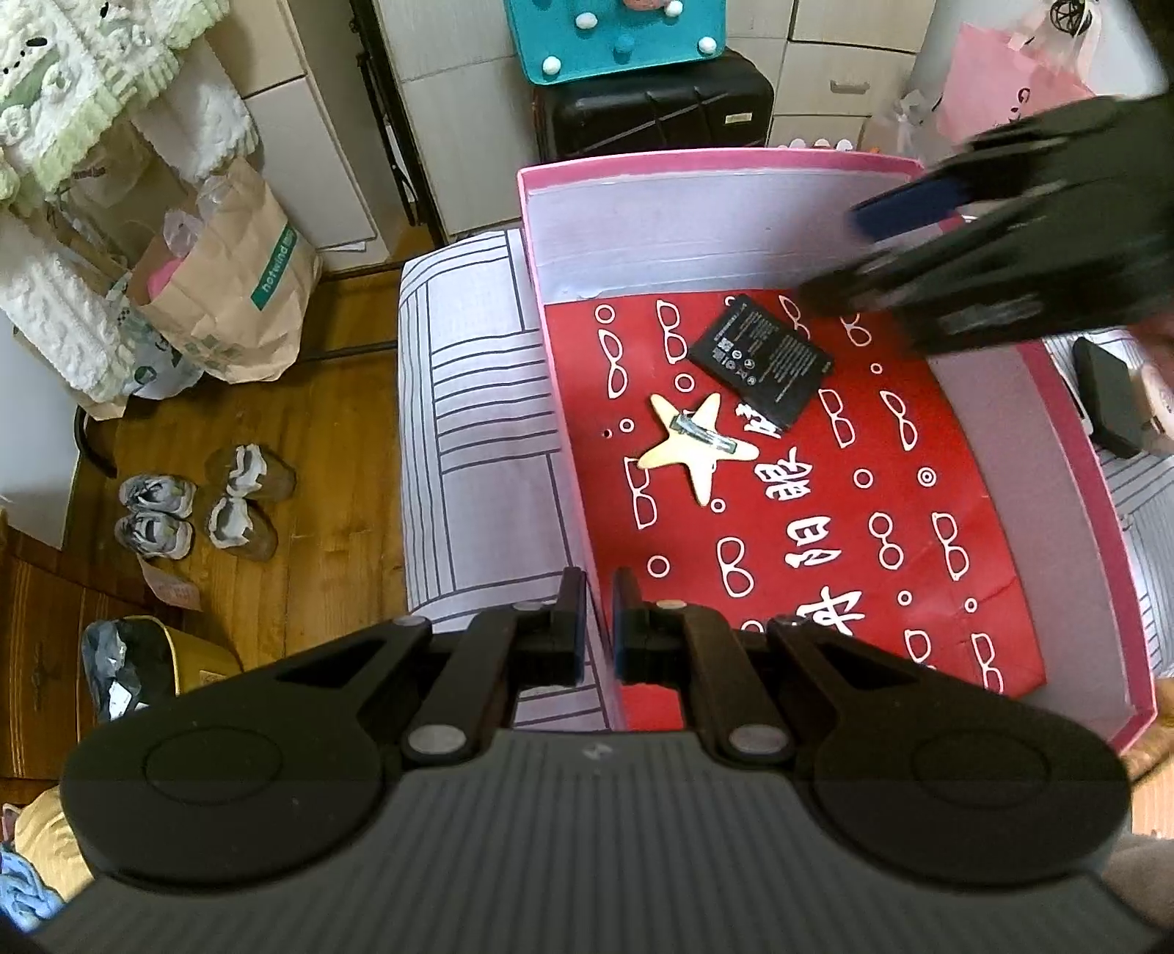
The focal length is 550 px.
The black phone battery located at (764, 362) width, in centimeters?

Maybe 6.2 cm.

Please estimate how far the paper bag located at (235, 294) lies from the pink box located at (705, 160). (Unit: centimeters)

My estimate is 80.6 cm.

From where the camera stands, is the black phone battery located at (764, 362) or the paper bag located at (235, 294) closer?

the black phone battery

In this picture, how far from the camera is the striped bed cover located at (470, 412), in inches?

11.3 in, roughly.

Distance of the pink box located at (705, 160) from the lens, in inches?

Its depth is about 8.3 in.

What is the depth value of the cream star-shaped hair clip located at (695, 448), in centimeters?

That's 24.8 cm.

